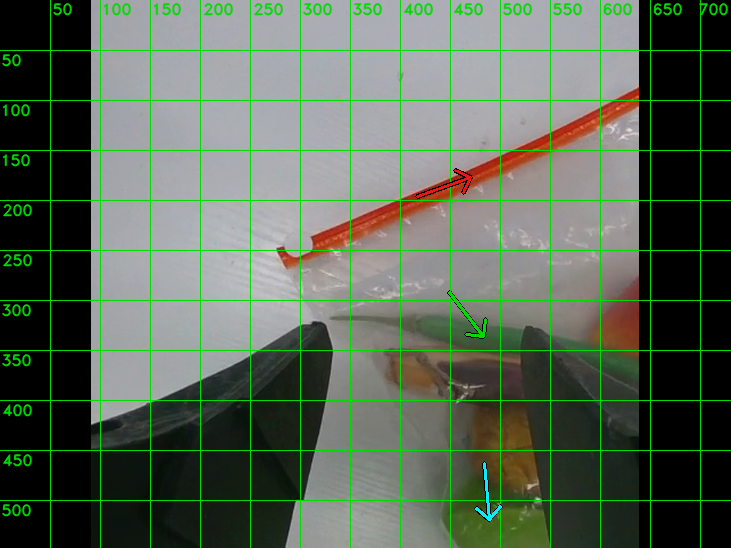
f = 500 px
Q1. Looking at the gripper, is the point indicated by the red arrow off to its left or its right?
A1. Right

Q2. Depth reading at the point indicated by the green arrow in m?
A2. Roughly 0.308 m

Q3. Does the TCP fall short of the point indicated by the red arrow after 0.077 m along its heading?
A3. Yes

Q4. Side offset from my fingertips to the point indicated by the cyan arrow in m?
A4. 0.032 m right

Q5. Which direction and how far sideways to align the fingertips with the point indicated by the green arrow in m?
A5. 0.031 m right

